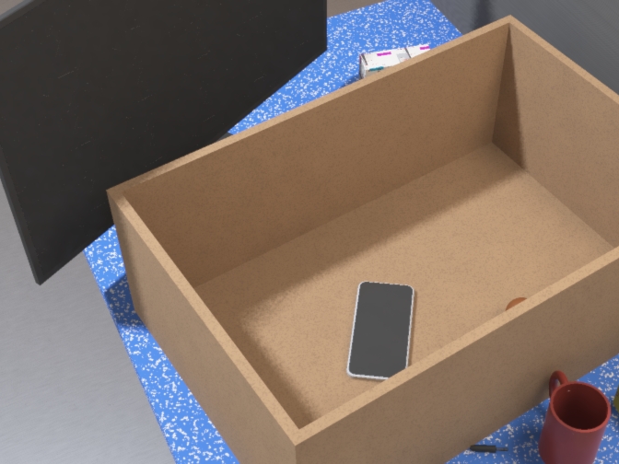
What depth does the camera see the monitor at (120, 97) at in metres? Roughly is fine. Just the number. 1.2
Determine the distance from the monitor at (120, 97) to the plug at (486, 448). I need it in metres. Roughly is fine. Just the number. 0.6
Say how far the mug at (577, 413) is from pixel (543, 112). I need it in metres. Roughly is fine. Just the number. 0.4
Please tell me the depth of the plug at (486, 448) as seen from the camera. I need it in metres. Roughly is fine. Just the number. 1.2
I want to know how far the phone at (380, 330) is from the camera. I need it in metres. Roughly is fine. Just the number. 1.3
